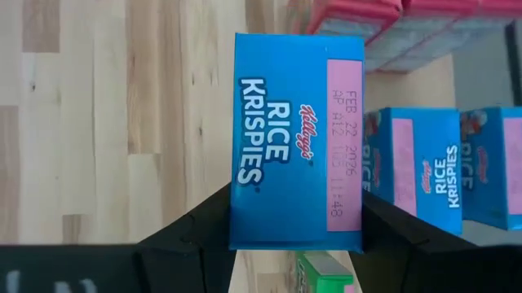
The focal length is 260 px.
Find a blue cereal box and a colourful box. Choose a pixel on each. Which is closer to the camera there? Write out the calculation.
Blue cereal box: pixel (296, 203), depth ≈ 8.1 cm
Colourful box: pixel (325, 277), depth ≈ 28.6 cm
Comparison: 8.1 < 28.6
Answer: blue cereal box
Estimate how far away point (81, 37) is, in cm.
37.4
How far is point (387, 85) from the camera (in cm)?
44.4
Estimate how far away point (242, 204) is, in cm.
8.1
